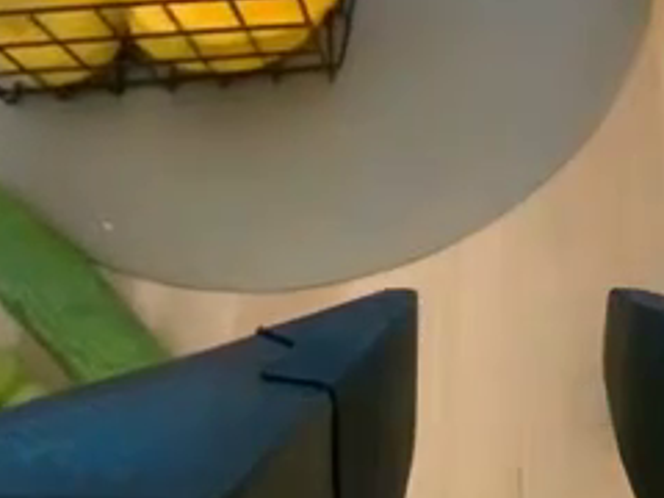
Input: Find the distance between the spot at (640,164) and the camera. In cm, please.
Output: 39.5 cm
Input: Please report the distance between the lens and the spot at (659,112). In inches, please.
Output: 15.8 in
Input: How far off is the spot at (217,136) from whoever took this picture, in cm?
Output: 42.2 cm
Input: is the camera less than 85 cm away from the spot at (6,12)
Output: yes
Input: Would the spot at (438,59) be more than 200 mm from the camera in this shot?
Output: yes
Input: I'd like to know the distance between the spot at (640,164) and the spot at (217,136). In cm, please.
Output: 19.6 cm
